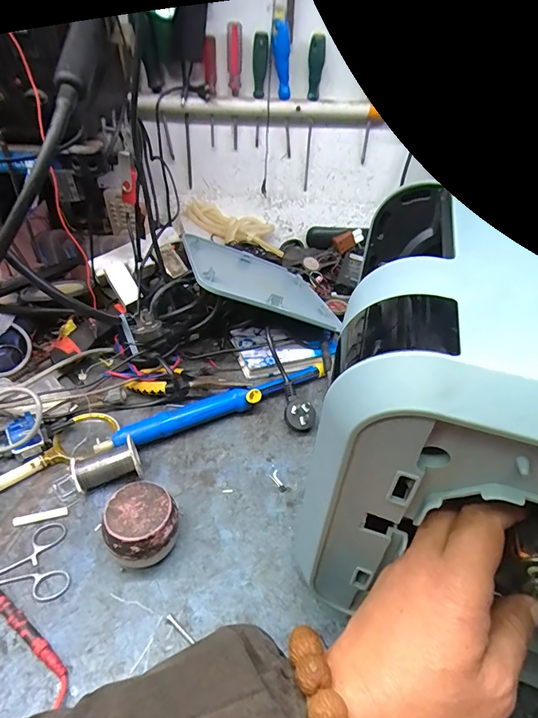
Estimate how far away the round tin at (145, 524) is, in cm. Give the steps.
Edge pixels: (139, 480), (139, 569)
Real size parallel to the image plane ≈ 7.9 cm
Size in pixels = 569 − 480 = 89 px
Focal length ≈ 410 px
Distance from the camera = focal length × real size / size in pixels = 410 × 7.9 / 89 = 36.4 cm
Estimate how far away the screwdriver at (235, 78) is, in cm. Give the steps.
Edge pixels: (234, 22), (234, 149)
Real size parallel to the image plane ≈ 20.2 cm
Size in pixels = 149 − 22 = 127 px
Distance from the camera = focal length × real size / size in pixels = 410 × 20.2 / 127 = 65.2 cm
